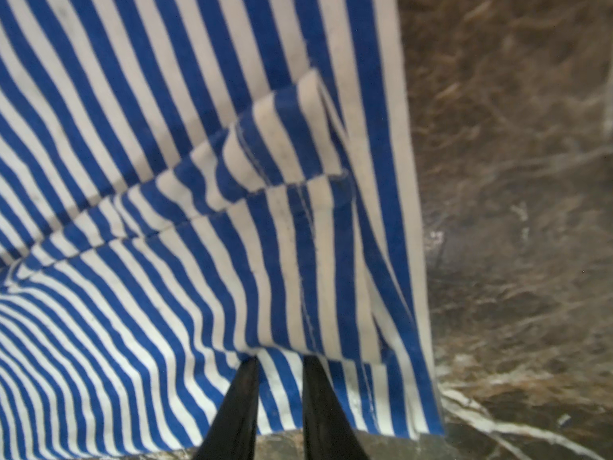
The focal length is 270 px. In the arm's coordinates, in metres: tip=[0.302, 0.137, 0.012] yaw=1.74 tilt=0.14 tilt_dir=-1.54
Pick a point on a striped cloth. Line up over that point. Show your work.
Striped cloth: at (159, 216)
Spot straight below the gripper: (280, 372)
Offset right in the picture ≈ -0.035 m
Offset up in the picture ≈ 0.054 m
Picture right, in the arm's axes = (cos(yaw), sin(yaw)) = (cos(1.74), sin(1.74)) = (-0.168, 0.986)
Picture up, in the arm's axes = (-sin(yaw), cos(yaw)) = (-0.986, -0.168)
Move = offset right × picture right + offset up × picture up = -0.035 × (-0.168, 0.986) + 0.054 × (-0.986, -0.168) = (-0.047, -0.044) m
Goal = tip + move = (0.302, 0.137) + (-0.047, -0.044) = (0.255, 0.093) m
Distance to move = √((-0.047)² + (-0.044)²) = 0.064 m
Lined up to begin with (within 0.02 m)? 0.064 ≥ 0.02, so no
